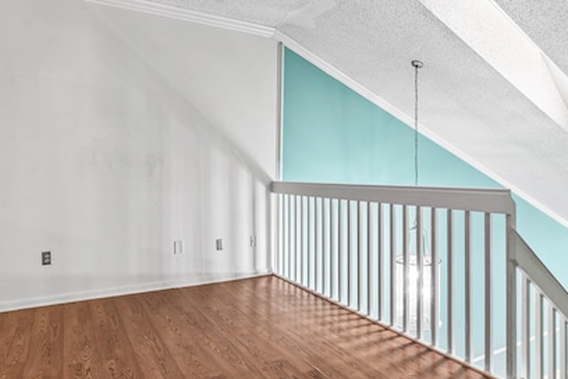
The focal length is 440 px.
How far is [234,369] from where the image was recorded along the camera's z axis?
237cm

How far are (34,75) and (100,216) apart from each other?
1163 millimetres

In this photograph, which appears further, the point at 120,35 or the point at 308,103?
the point at 308,103

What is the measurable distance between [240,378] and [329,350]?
0.56 meters

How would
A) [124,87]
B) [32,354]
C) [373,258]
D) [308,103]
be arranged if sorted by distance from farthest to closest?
[308,103], [124,87], [373,258], [32,354]

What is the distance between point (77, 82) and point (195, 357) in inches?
91.4

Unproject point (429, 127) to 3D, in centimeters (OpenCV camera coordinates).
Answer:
(174, -74, 499)

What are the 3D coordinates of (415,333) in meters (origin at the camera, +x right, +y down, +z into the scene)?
(0.84, 0.90, 2.73)

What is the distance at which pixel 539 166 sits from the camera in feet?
15.3

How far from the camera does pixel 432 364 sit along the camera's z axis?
234 cm

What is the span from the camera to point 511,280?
2048 millimetres

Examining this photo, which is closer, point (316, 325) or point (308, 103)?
point (316, 325)

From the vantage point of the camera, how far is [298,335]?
2805 mm

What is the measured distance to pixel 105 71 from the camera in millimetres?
3644

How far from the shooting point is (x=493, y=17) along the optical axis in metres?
3.20

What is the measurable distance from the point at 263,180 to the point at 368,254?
1.63m

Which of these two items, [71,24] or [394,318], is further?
[71,24]

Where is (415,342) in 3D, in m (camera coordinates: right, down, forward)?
(0.81, 0.93, 2.64)

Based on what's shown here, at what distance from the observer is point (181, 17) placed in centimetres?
390

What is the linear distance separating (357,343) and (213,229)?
1907mm

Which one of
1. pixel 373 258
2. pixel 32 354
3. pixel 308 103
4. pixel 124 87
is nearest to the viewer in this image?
pixel 32 354

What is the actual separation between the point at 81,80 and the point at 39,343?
1922 millimetres

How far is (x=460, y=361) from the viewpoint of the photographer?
234cm
